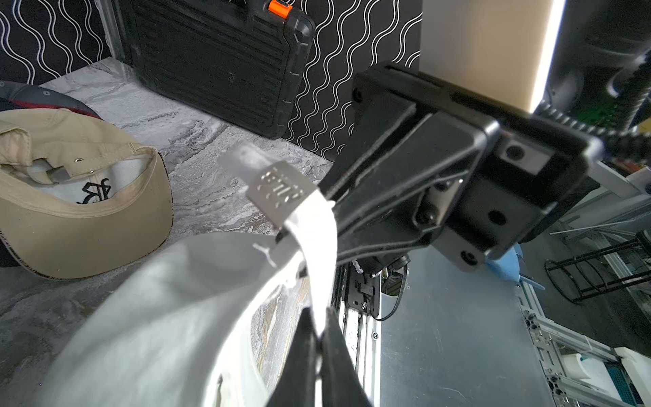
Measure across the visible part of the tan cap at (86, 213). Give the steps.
Real size ≈ 22.5 cm
Endpoints: (86, 115), (86, 276)
Size in pixels = 276 - 115 = 161 px
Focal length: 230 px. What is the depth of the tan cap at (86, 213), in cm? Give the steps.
Distance from the camera = focal length · real size / size in pixels = 230 · 22.5 / 161 = 32.1 cm
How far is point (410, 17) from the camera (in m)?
0.436
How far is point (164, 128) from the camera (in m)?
0.519
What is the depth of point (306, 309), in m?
0.089
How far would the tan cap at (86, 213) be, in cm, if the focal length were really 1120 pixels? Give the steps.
Distance from the camera = focal length · real size / size in pixels = 1120 · 22.5 / 161 = 156.5 cm
